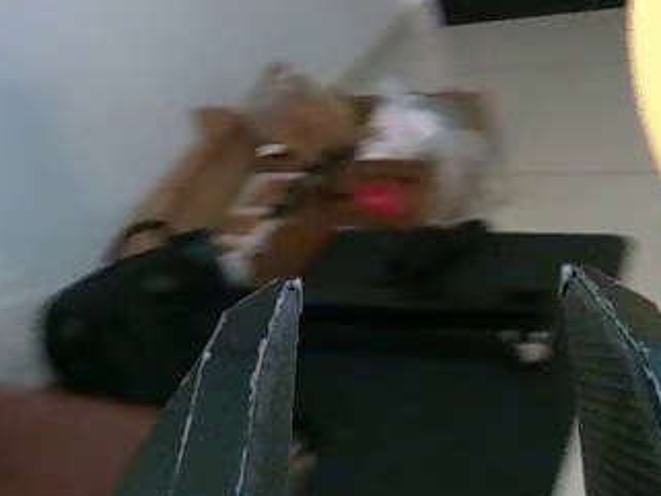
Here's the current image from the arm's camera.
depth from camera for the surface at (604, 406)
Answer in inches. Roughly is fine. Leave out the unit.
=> 4
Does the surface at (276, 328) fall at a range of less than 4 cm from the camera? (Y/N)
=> N
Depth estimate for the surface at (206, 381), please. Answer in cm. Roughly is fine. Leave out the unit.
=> 9
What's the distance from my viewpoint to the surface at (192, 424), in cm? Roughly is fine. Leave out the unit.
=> 8
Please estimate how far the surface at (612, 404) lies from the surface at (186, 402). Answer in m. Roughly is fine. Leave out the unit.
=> 0.04
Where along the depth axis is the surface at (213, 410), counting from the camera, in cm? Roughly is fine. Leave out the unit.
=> 8
